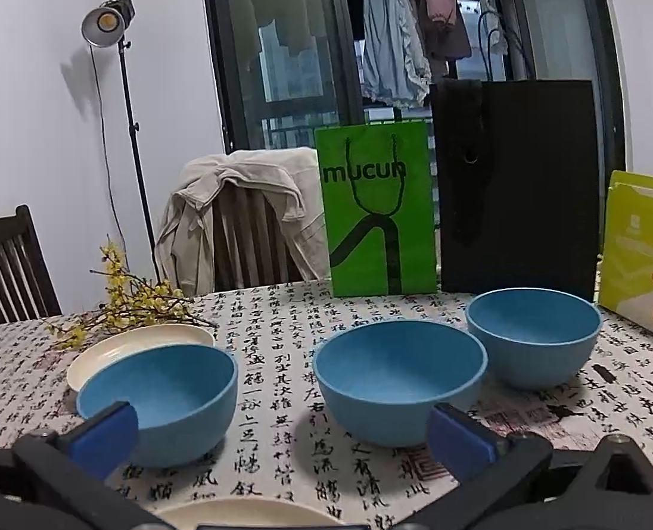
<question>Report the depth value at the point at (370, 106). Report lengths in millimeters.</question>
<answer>About 2818 mm</answer>
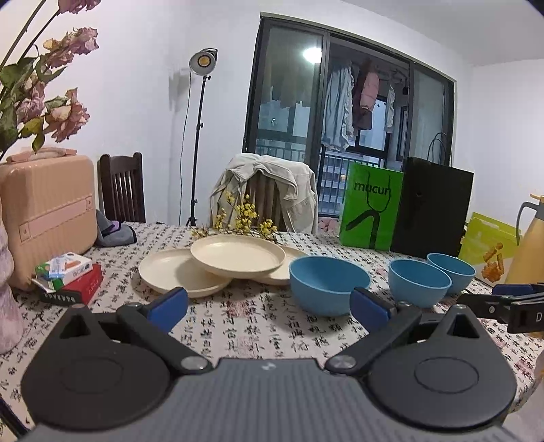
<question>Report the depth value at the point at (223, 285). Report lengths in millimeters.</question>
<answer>About 462 mm</answer>
